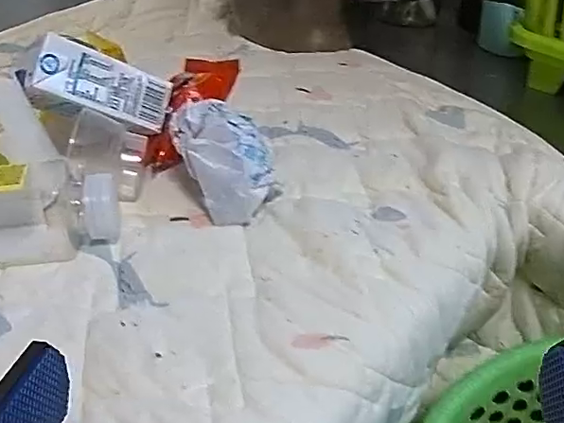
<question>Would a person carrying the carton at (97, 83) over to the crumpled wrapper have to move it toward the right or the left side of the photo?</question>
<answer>right</answer>
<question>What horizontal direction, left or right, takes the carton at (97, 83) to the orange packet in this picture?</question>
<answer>right</answer>
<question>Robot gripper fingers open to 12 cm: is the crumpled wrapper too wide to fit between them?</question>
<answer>No.</answer>
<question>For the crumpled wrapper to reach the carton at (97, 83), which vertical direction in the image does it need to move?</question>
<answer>up</answer>
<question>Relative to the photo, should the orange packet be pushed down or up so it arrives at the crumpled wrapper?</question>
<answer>down</answer>
